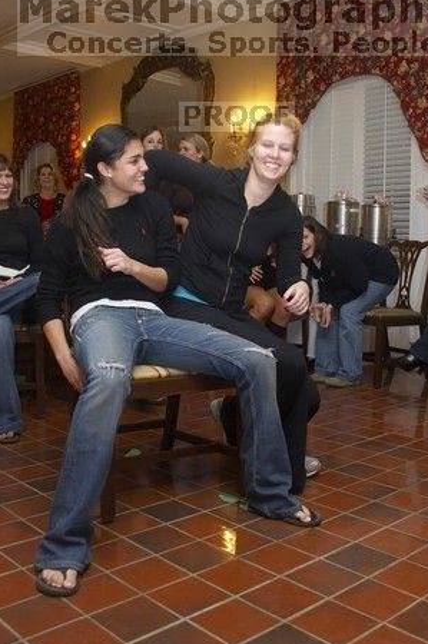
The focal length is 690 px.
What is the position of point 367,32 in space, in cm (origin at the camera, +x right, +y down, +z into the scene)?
(114, -215, 502)

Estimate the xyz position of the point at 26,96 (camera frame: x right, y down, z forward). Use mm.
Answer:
(-2490, -2998, 9149)

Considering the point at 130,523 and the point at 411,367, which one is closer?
the point at 130,523

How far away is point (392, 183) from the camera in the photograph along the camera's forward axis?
5136mm

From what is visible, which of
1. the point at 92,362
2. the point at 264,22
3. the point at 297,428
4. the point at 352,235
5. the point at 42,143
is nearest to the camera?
the point at 92,362

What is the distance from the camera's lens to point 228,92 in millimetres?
6365

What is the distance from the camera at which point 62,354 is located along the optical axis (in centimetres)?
201

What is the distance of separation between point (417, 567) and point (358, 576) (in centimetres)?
17

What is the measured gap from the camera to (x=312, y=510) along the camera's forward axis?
2161mm

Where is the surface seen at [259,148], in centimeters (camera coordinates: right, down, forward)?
(15, -56, 219)

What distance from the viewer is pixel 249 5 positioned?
5829 mm

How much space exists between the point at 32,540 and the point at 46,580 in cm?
31

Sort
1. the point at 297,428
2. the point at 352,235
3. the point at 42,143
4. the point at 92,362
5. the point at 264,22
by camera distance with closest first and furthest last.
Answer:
the point at 92,362 < the point at 297,428 < the point at 352,235 < the point at 264,22 < the point at 42,143

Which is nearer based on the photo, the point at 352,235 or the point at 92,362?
the point at 92,362

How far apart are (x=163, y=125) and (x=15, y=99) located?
3.67 metres

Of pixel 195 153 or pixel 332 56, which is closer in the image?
pixel 195 153

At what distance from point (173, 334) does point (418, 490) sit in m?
1.03

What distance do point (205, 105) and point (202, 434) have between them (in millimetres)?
4268

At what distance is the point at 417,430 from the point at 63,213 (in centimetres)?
192

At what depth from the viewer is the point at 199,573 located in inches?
69.2

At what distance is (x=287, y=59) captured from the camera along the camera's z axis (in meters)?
5.64

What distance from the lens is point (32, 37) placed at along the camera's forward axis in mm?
7109

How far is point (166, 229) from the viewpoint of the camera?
2259 mm
